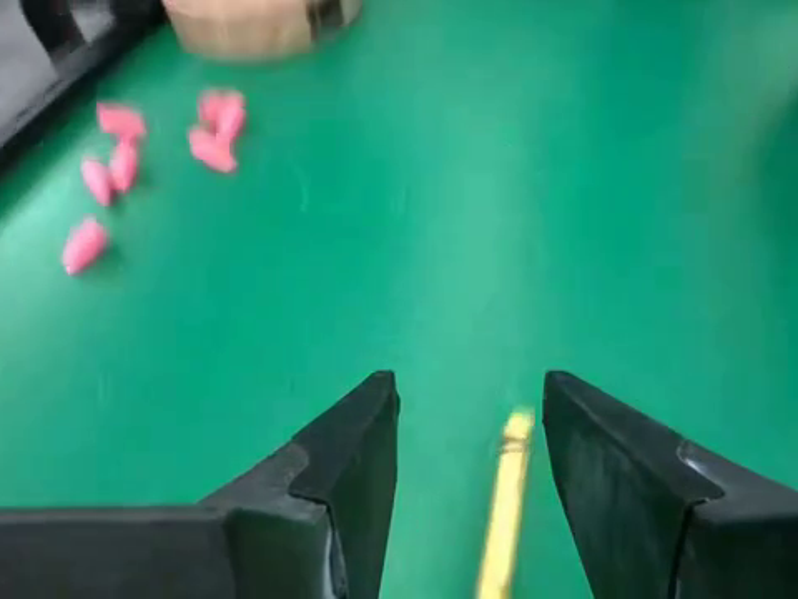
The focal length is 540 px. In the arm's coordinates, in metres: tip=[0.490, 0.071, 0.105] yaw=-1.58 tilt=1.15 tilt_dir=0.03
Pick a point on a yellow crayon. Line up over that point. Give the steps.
Yellow crayon: pixel (504, 498)
Going straight down, the gripper lands at: (473, 563)
Offset right in the picture ~ 0.012 m
Offset up in the picture ~ 0.018 m
Picture right, in the arm's axes = (cos(yaw), sin(yaw)) = (cos(-1.58), sin(-1.58)) = (-0.009, -1.000)
Picture up, in the arm's axes = (-sin(yaw), cos(yaw)) = (1.000, -0.009)
Move = offset right * picture right + offset up * picture up = 0.012 * (-0.009, -1.000) + 0.018 * (1.000, -0.009) = (0.018, -0.012) m
Goal = tip + move = (0.490, 0.071) + (0.018, -0.012) = (0.508, 0.059) m
Distance to move = sqrt(0.018**2 + (-0.012)**2) = 0.022 m
Lined up before the move (within 0.02 m)? 0.022 >= 0.02, so no
